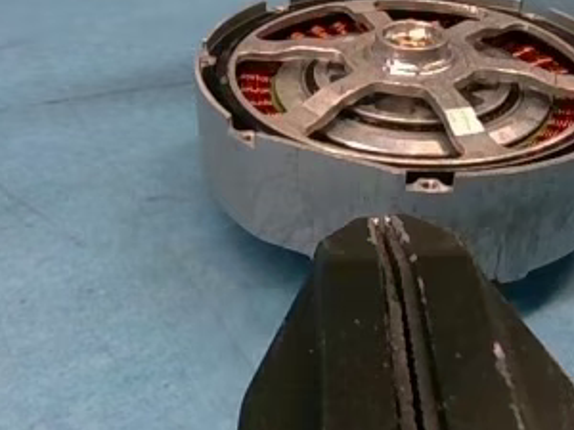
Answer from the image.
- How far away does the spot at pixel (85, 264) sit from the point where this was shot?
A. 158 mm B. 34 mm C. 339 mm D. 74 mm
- A. 158 mm
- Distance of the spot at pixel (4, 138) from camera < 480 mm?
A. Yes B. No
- A. Yes
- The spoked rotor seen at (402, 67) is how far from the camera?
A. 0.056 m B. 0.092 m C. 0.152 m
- C. 0.152 m
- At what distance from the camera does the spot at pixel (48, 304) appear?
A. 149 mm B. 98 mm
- A. 149 mm
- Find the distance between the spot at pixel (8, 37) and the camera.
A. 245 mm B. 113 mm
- A. 245 mm
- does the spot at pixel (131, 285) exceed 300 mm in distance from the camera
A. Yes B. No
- B. No
